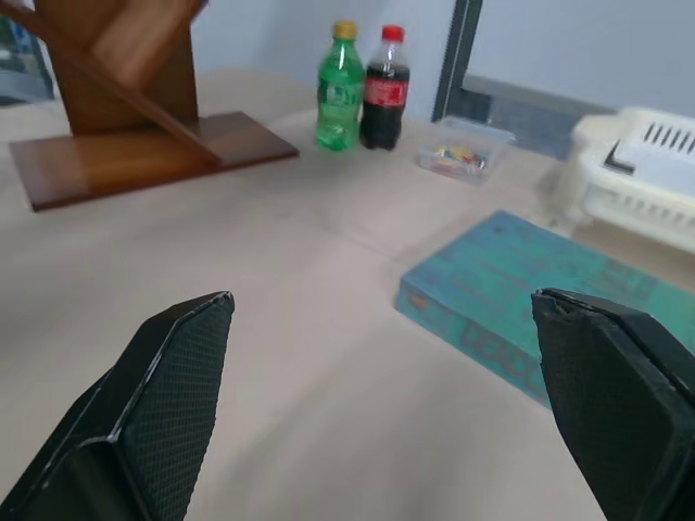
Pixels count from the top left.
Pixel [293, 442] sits twenty-five centimetres from the camera.
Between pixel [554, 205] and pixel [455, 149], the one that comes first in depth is pixel [554, 205].
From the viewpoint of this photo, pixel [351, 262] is forty centimetres away.
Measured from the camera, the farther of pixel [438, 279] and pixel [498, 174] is pixel [498, 174].
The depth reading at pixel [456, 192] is fifty-three centimetres.
